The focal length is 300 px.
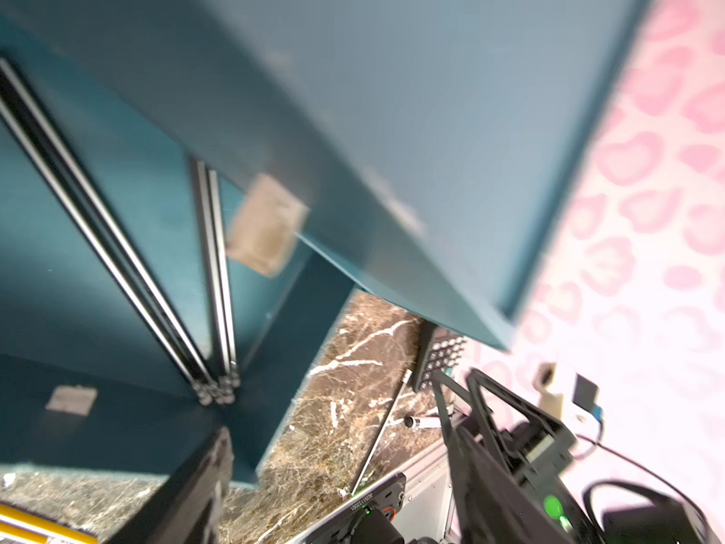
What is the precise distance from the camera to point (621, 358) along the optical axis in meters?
0.511

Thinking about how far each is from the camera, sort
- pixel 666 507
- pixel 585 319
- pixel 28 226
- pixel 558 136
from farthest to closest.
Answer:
pixel 585 319 → pixel 666 507 → pixel 28 226 → pixel 558 136

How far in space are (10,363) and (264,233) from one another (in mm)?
152

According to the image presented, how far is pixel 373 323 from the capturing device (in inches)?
16.19

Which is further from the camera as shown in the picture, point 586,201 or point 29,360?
point 586,201

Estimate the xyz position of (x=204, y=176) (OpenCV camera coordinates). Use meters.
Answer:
(-0.088, -0.050, 0.162)

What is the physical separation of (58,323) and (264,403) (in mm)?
113

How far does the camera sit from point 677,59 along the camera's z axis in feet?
1.446

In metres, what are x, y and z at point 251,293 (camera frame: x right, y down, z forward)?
(-0.075, 0.013, 0.199)

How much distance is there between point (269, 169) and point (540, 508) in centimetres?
35.0

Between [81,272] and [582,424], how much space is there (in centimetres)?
42.2

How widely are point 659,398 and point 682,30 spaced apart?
0.475 meters

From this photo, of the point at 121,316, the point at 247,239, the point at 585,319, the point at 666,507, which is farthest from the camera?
the point at 585,319

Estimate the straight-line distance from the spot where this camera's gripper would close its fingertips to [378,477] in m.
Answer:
0.476

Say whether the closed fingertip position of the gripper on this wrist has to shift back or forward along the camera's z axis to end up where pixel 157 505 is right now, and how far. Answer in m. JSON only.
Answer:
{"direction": "back", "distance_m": 0.038}

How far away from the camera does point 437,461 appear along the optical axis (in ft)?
2.030

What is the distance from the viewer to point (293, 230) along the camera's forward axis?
8.3 cm

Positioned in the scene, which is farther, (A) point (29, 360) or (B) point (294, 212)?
(A) point (29, 360)

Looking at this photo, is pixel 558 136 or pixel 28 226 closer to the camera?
pixel 558 136

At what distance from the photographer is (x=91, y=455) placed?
11.2cm

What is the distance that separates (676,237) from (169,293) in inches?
24.35

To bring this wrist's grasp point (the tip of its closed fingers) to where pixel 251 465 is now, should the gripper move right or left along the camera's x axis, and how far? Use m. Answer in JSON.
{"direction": "left", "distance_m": 0.056}

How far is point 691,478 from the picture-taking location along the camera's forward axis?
0.467 metres

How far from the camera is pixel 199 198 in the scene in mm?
165

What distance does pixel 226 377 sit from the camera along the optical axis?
196mm

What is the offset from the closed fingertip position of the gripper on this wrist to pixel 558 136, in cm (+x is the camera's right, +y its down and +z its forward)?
(7.1, -9.2, 1.0)

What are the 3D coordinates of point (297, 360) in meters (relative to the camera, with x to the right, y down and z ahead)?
(-0.041, 0.051, 0.184)
